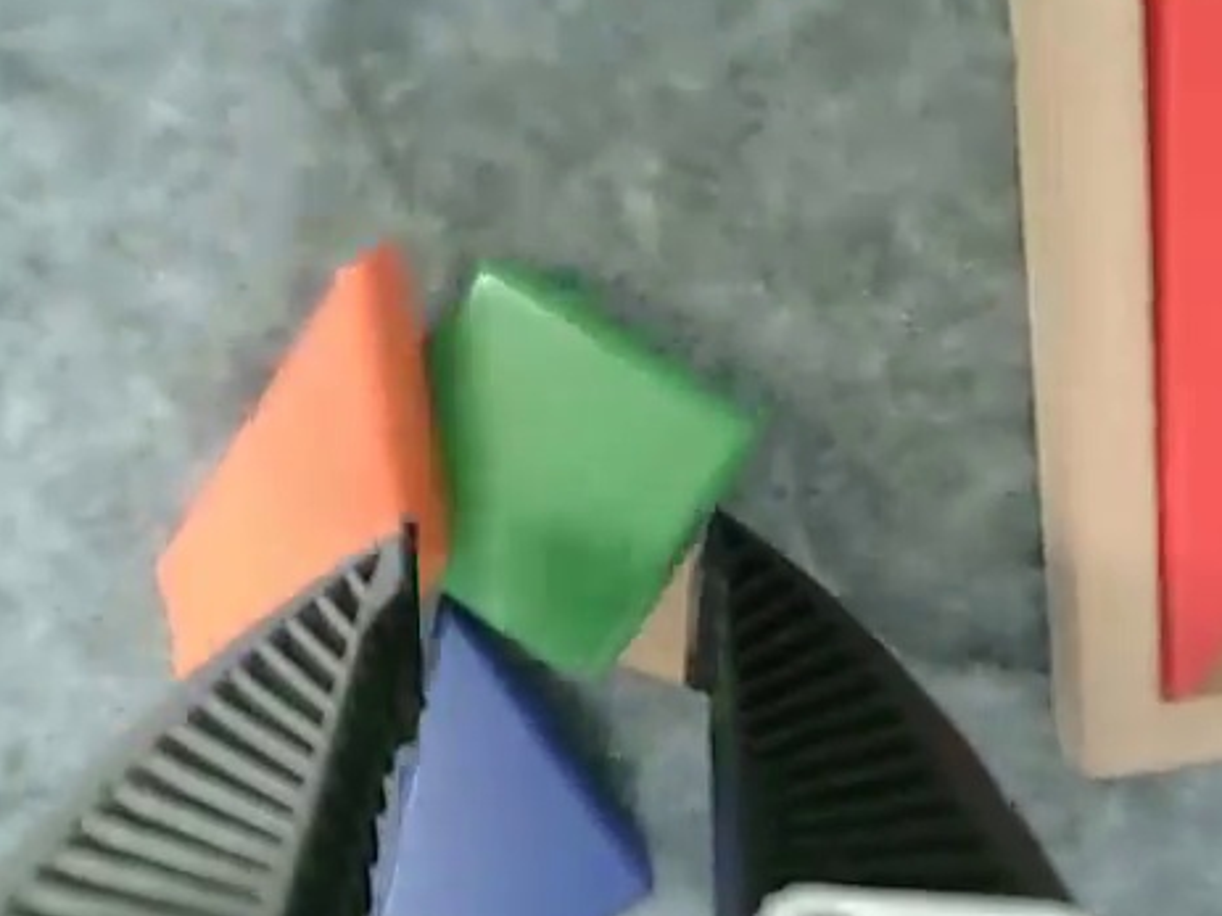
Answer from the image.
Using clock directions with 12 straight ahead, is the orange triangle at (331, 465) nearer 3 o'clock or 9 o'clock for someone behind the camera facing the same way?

9 o'clock

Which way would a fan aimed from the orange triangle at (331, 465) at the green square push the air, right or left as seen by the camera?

right

